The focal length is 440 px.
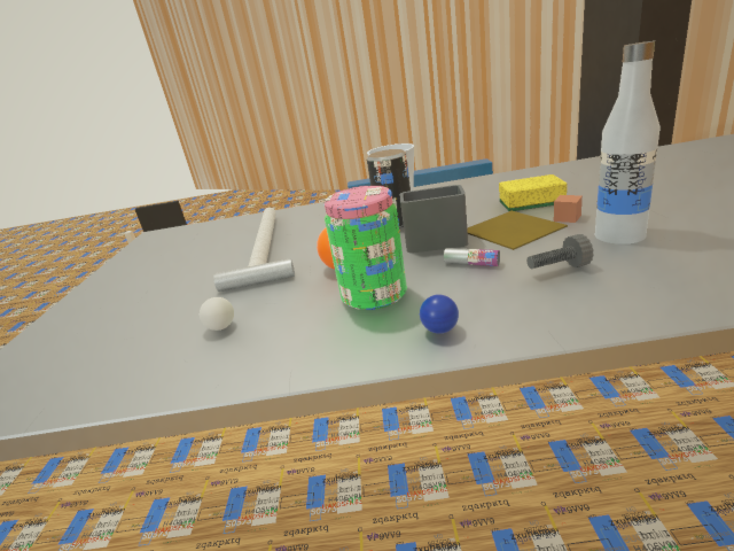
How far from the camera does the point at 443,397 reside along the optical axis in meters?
1.545

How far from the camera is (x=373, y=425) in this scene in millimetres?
1480

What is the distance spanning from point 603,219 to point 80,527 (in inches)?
62.74

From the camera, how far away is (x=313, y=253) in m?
0.707

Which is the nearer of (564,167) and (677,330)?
(677,330)

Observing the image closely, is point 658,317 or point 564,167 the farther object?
point 564,167

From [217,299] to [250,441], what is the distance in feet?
3.753

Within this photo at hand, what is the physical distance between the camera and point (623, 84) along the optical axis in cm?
50.6

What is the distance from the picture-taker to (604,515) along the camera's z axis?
1089mm

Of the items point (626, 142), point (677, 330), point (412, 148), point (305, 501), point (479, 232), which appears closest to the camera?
point (677, 330)

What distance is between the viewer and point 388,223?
47.7 centimetres

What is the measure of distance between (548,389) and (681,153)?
2.920ft

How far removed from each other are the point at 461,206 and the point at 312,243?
26.5cm

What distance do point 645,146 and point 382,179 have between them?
1.175ft

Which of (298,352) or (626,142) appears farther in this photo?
(626,142)

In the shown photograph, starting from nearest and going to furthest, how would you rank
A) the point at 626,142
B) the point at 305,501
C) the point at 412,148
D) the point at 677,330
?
the point at 677,330
the point at 626,142
the point at 412,148
the point at 305,501

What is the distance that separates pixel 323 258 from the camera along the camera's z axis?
0.608 meters

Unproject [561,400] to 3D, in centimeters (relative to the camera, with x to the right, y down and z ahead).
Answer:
(64.2, 41.1, 144.9)

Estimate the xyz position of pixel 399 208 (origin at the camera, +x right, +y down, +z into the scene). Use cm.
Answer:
(5.4, -11.1, 72.8)

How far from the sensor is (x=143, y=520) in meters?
1.287

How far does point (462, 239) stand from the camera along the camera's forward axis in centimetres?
63.2

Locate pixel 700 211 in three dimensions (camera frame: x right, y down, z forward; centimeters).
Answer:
(46.8, -8.9, 61.7)

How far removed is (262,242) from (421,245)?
263mm
